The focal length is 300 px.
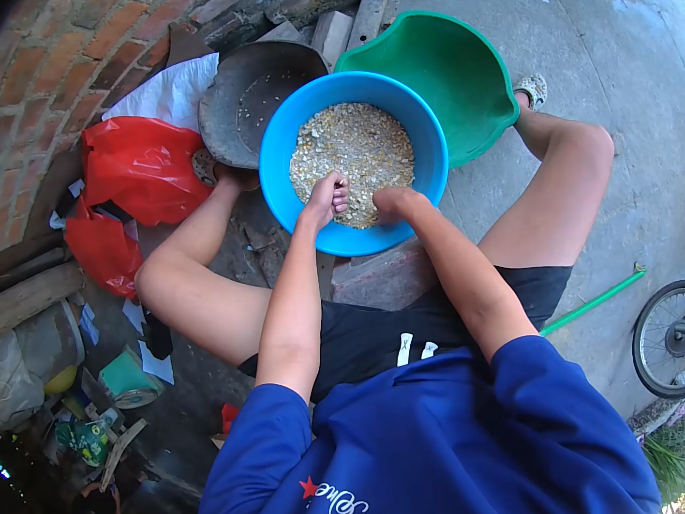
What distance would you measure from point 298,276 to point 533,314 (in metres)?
0.361

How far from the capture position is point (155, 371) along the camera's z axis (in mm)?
1334

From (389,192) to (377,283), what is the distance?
0.175 metres

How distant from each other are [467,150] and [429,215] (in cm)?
36.5

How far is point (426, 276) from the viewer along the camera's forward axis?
0.514 meters

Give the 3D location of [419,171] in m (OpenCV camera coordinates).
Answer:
(0.175, -0.202, 0.662)

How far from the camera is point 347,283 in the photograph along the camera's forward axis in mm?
551

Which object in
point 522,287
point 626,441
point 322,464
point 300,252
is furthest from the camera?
point 300,252

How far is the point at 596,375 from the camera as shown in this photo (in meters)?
0.979

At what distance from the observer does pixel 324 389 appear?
411mm

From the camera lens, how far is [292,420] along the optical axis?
0.909 feet

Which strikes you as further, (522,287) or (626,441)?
(522,287)

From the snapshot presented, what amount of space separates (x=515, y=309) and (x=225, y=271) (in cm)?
102.3

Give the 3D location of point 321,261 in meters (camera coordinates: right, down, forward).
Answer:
(-0.071, 0.015, 1.023)

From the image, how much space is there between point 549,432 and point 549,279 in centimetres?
24.8

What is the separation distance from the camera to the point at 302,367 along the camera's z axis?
1.142 ft

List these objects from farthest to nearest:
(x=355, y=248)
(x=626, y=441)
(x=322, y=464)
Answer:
(x=355, y=248) → (x=322, y=464) → (x=626, y=441)

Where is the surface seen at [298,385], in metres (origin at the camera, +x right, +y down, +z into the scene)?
(-0.055, 0.148, 0.322)

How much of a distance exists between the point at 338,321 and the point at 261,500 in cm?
30.2

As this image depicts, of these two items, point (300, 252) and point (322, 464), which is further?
point (300, 252)

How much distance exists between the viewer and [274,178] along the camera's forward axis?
2.065 feet

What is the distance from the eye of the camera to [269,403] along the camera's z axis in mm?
279
